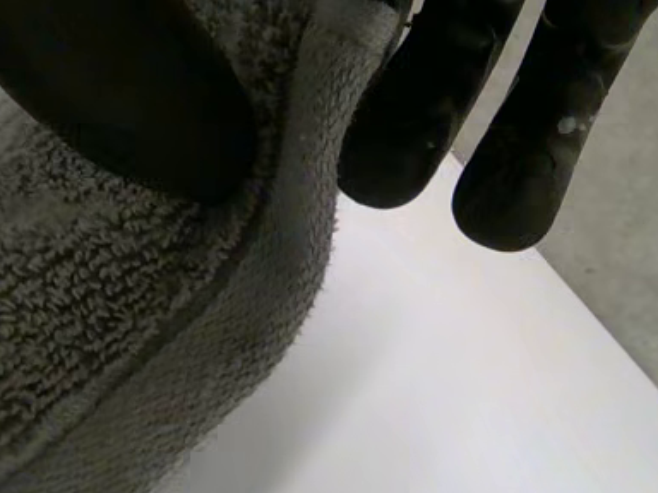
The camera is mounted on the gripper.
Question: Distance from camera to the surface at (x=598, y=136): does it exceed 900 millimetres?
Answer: Nope

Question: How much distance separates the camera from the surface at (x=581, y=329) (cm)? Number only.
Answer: 48.3

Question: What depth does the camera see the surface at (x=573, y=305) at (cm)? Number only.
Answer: 50.0

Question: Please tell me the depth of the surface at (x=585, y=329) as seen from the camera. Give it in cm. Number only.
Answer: 48.7

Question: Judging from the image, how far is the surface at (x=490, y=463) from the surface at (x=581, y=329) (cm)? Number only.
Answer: 19.7

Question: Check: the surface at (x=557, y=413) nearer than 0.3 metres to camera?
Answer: Nope

